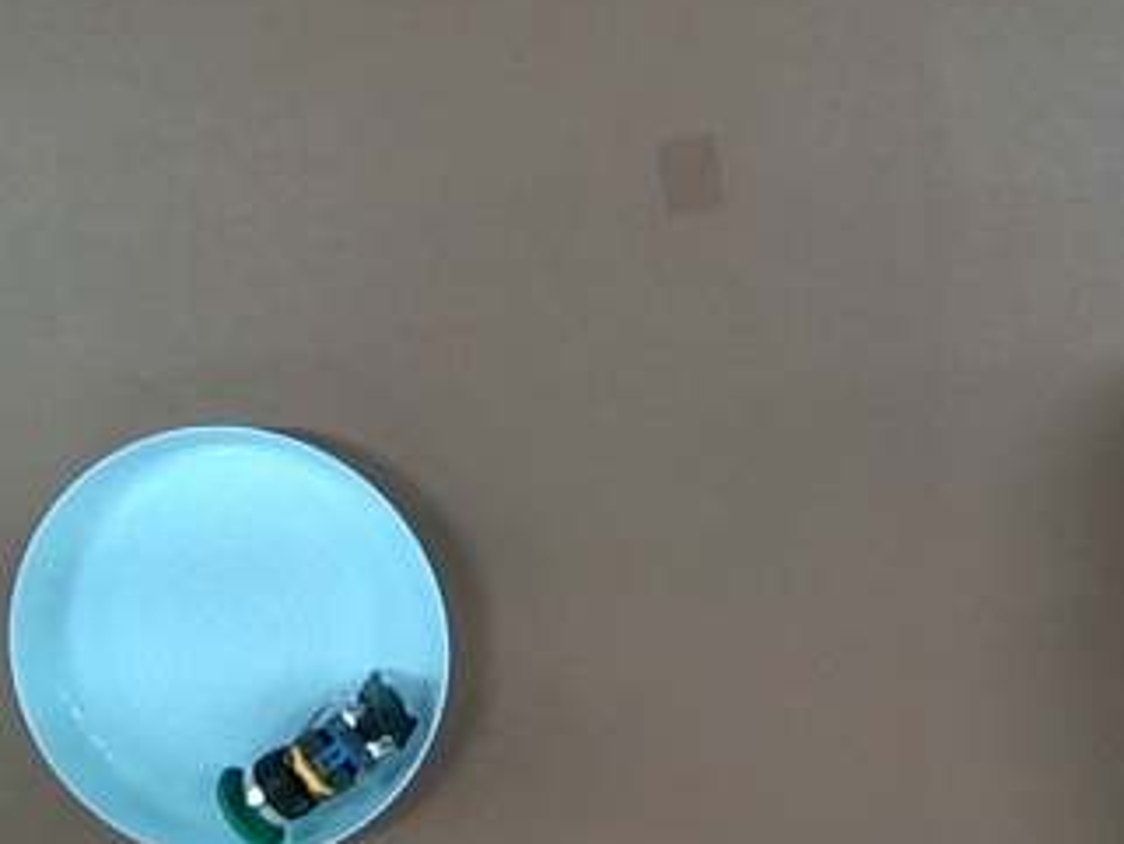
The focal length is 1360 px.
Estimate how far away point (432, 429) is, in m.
0.564
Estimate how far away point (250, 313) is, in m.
0.564
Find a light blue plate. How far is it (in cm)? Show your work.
Position in the image: (218, 583)
Opposite edges: (12, 646), (446, 646)
Span in pixels = 446 − 12 = 434 px
Actual span ≈ 18.3 cm
Depth = focal length × actual span ÷ span in pixels = 1360 × 18.3 ÷ 434 = 57.3 cm
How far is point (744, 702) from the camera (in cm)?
56.6
